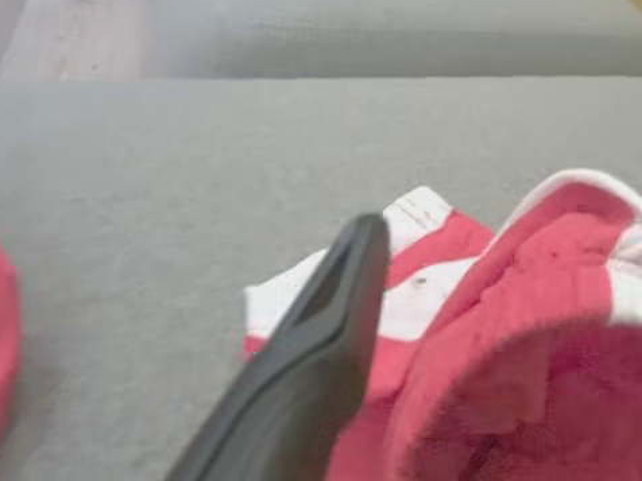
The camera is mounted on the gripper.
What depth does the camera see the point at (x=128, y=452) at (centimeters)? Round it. 22 centimeters
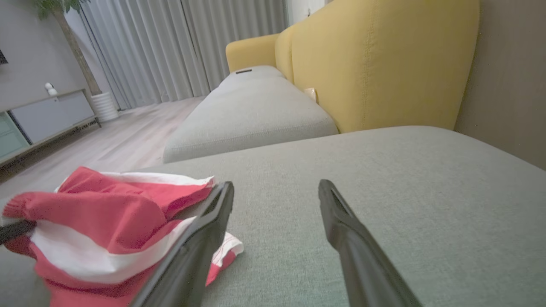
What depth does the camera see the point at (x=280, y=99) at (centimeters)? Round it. 83 centimeters
